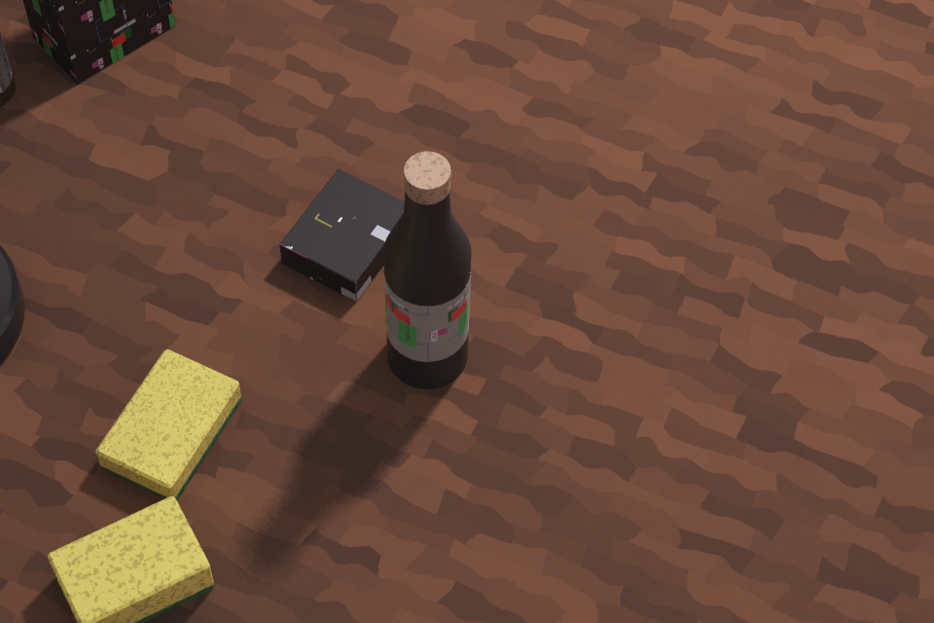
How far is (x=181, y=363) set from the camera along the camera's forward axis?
1373 mm

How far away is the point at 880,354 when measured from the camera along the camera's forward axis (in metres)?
1.419

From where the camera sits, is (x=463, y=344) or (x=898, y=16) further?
(x=898, y=16)

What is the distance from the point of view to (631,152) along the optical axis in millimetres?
1514

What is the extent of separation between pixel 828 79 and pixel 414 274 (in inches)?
18.37

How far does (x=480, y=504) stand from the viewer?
1347 millimetres

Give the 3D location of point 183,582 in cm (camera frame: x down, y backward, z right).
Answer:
(18.2, -127.7, -19.1)

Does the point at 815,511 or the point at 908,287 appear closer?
the point at 815,511

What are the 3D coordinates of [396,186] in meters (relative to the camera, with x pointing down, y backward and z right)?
(-0.098, -1.493, -0.055)

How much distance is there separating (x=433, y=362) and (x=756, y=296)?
26.2cm

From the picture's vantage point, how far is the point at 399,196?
148.8cm

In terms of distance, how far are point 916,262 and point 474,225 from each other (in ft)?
1.121

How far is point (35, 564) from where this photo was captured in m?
1.317

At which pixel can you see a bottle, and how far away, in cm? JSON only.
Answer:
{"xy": [427, 280], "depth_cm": 127.5}

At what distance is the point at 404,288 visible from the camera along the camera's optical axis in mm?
1287

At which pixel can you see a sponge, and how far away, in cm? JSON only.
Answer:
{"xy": [169, 425], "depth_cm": 134.6}

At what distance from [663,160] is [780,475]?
0.288m

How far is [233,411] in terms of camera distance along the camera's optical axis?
138.0 cm
